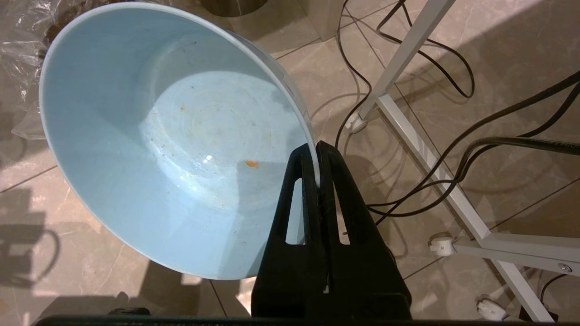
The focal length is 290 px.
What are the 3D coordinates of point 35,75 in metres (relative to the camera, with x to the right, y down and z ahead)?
(-0.374, -0.130, 0.415)

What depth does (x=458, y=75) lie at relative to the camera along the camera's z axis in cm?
73.0

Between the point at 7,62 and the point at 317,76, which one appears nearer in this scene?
the point at 7,62

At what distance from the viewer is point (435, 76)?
73.1 cm

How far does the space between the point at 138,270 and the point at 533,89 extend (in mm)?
1051

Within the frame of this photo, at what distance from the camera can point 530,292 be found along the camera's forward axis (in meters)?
0.49

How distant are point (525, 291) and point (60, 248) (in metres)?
0.94

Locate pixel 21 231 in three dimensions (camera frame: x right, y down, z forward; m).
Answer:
(-0.634, 0.154, 0.667)

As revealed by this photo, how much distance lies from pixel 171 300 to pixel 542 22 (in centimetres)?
114.9

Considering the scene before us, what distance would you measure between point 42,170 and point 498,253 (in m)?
0.98

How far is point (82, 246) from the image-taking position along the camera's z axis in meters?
0.66

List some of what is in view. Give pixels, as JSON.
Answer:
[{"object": "small round pale light-blue bowl", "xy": [177, 140]}]

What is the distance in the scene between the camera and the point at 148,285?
0.64 meters

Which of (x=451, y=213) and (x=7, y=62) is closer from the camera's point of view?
(x=7, y=62)

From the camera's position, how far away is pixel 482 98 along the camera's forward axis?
2.366ft

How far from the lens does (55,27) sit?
0.42 meters

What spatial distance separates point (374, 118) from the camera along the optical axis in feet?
2.33
